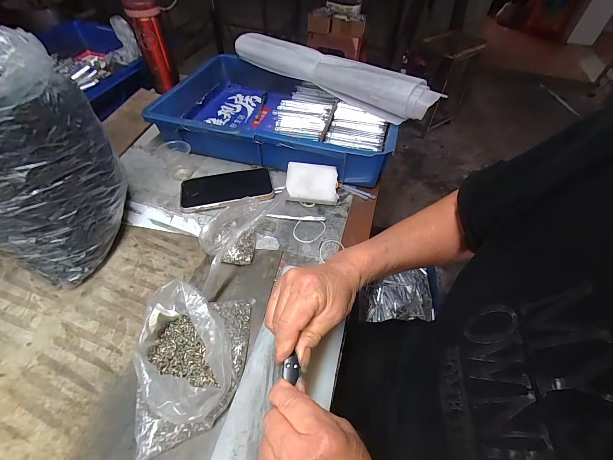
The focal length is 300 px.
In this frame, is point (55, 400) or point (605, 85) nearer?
point (55, 400)

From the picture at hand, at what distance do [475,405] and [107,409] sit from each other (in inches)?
13.01

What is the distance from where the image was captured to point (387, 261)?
0.316 m

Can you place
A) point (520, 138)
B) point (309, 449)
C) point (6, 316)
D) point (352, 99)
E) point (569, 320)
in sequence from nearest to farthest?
1. point (569, 320)
2. point (309, 449)
3. point (6, 316)
4. point (352, 99)
5. point (520, 138)

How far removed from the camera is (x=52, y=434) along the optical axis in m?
0.288

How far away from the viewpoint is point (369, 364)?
15.78 inches

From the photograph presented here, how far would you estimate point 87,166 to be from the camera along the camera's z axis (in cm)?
35.1

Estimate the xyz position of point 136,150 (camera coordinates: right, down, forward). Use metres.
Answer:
(-0.314, -0.148, 0.570)

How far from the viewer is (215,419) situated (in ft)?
0.941

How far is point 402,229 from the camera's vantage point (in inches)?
13.36

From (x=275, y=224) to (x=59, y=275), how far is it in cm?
27.3

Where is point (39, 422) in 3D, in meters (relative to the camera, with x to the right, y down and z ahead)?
(-0.253, 0.182, 0.294)

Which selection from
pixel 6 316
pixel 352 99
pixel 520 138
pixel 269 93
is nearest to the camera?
pixel 6 316

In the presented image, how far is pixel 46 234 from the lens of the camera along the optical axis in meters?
0.343

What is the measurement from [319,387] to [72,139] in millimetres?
370

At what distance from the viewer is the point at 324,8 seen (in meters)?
1.332

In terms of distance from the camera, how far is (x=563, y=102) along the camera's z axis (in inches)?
65.79

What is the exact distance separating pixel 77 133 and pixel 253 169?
0.250 meters

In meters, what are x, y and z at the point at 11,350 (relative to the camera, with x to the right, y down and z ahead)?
(-0.318, 0.130, 0.336)

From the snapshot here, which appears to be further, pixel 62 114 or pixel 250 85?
pixel 250 85

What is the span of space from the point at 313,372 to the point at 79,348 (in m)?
0.258

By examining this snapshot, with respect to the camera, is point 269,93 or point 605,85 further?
point 605,85

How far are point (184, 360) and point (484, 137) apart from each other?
6.172 ft
